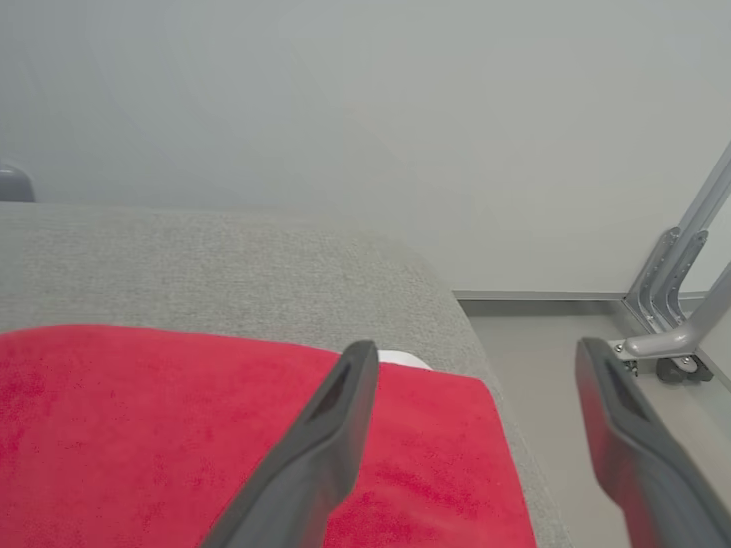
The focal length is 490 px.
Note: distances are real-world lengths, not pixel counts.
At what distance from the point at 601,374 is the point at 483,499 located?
0.108m

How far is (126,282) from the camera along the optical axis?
0.310m

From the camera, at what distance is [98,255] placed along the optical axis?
331mm

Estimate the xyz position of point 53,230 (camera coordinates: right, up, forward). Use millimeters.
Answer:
(-190, 26, 351)

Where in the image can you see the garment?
[131, 480]

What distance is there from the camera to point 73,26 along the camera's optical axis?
0.487m

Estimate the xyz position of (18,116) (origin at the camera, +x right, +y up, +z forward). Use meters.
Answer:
(-0.307, 0.140, 0.517)

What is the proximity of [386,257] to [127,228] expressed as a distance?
170mm

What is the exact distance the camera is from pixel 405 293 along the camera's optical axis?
336mm

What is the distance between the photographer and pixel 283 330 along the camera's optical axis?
0.939 ft

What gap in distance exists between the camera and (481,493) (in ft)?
0.575

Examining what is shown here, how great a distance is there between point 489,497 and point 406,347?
0.121m

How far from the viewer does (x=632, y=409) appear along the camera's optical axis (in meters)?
0.078

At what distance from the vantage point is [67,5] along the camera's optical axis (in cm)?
47.7
